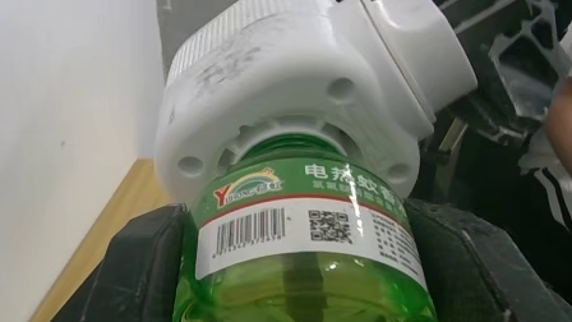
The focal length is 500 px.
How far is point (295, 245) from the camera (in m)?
0.070
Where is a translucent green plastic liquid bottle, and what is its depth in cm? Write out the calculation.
Pixel: (303, 307)
Endpoints: (175, 306), (413, 241)
Apparent span = √((413 − 175)² + (306 − 241)²) = 247 px
True span ≈ 3.8 cm
Depth = focal length × true span ÷ apparent span = 500 × 3.8 ÷ 247 = 7.7 cm
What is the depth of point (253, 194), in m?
0.079
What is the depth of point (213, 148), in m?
0.105
